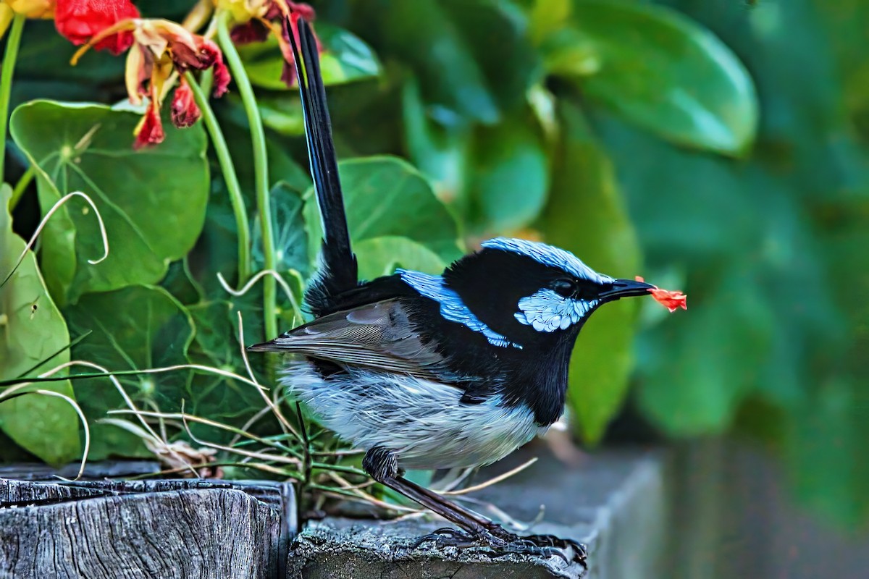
wondering how long the green leaf at (x=605, y=255) is
I need it in cm. Digits only. 8.3
What's the bird's width (cm)? Digits only. 5.4
Which sits closer to the camera, the green stem at (x=259, y=165) or the green leaf at (x=605, y=255), in this frame? green stem
how far away is the green leaf at (x=605, y=255) from the bird at (x=435, y=343)
I need it in cm. Digits only. 10.8
